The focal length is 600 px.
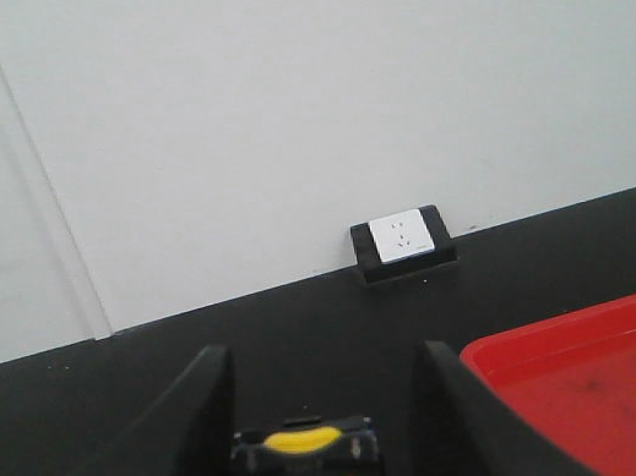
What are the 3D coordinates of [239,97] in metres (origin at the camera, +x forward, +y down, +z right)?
(0.903, -0.211, -0.117)

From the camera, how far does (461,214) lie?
3.283ft

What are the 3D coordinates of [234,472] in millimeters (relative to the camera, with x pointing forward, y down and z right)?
(111, 43, -15)

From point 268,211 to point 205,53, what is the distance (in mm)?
256

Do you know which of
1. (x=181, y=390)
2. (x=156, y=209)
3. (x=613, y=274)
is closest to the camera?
(x=181, y=390)

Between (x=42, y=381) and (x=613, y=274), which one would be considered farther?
(x=42, y=381)

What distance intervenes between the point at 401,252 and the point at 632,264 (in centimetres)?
31.3

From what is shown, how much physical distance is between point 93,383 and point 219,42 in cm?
51.8

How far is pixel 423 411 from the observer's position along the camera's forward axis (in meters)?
0.108

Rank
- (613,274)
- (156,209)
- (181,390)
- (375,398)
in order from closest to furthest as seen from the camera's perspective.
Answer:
(181,390) → (375,398) → (613,274) → (156,209)

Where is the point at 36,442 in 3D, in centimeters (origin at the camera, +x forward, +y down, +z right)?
(75.1, 25.0, -34.4)

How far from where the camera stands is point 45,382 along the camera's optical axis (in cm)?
89.7

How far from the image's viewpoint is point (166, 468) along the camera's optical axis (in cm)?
7.3

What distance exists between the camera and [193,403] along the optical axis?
0.294ft

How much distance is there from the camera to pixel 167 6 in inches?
33.65

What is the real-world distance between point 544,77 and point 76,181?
0.737 metres

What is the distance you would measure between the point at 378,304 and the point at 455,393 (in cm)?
77.0

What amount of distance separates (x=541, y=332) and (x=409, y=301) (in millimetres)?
226

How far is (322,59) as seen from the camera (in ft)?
2.941

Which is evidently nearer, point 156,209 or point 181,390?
point 181,390

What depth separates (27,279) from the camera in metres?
0.964

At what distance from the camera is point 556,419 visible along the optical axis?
0.551 m

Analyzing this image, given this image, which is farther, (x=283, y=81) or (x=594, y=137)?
(x=594, y=137)
